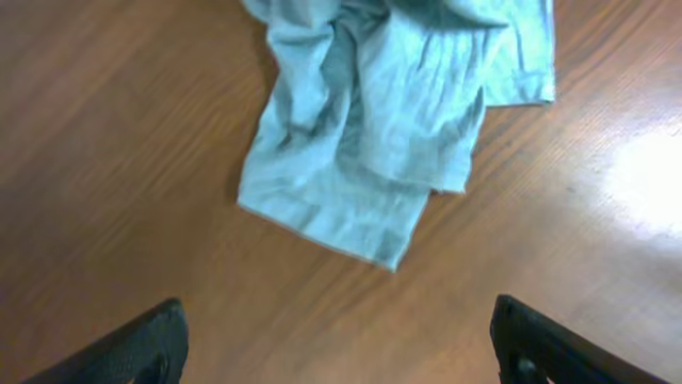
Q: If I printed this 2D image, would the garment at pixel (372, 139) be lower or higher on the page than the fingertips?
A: higher
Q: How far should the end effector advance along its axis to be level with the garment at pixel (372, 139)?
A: 16 cm
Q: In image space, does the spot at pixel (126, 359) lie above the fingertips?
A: no
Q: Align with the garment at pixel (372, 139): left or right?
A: right
